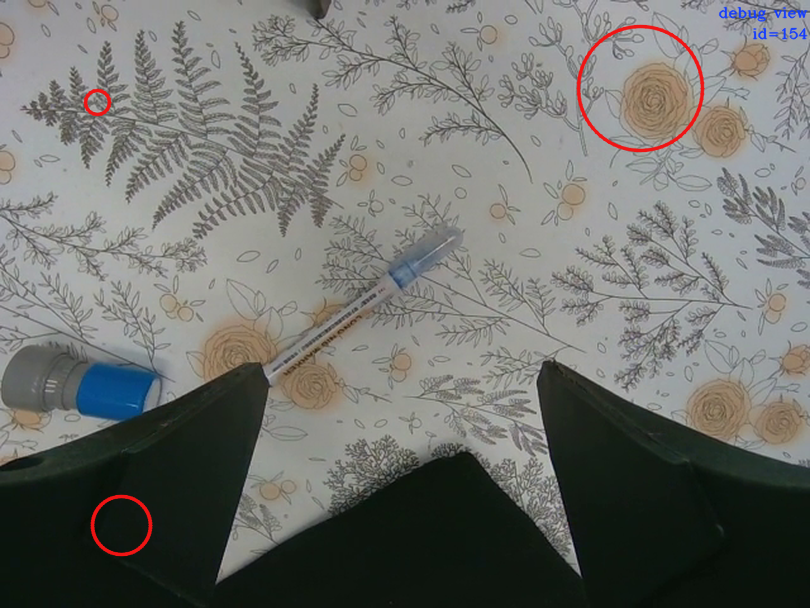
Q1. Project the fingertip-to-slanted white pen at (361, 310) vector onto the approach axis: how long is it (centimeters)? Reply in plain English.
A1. The forward offset of the slanted white pen at (361, 310) from the gripper's fingertips along the gripper's pointing direction is 8.5 cm.

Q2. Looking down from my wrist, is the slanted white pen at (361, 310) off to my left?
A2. Yes.

